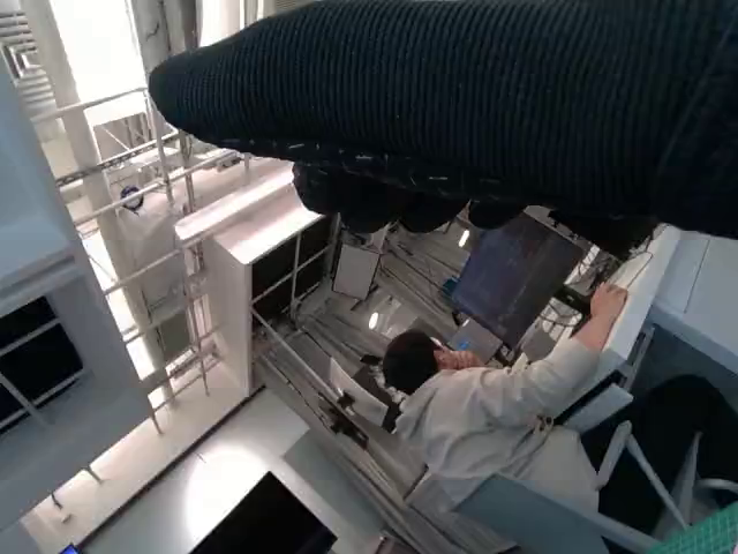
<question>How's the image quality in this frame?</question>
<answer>It's a bit soft and grainy, with some blown-out bright areas.</answer>
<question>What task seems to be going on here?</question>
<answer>Unclear, maybe working at a computer desk</answer>
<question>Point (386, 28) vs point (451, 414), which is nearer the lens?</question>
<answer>Point (386, 28).</answer>
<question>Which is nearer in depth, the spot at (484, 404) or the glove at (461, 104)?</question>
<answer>The glove.</answer>
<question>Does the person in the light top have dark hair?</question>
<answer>Yes, dark hair</answer>
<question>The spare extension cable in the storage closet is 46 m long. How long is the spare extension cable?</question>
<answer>46 m</answer>
